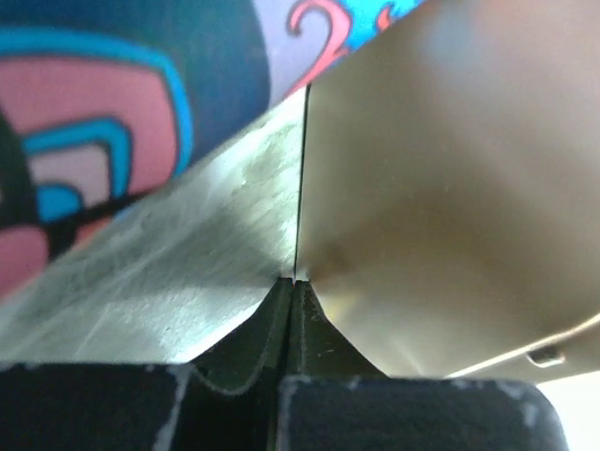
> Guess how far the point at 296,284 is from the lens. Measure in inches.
Around 5 inches.
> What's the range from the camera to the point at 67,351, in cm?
Around 8 centimeters.
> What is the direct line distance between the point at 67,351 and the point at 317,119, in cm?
Around 6 centimeters.
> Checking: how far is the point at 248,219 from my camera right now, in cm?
Around 9 centimeters.
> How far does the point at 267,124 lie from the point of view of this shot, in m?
Around 0.07 meters.
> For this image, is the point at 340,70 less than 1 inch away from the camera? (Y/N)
N.
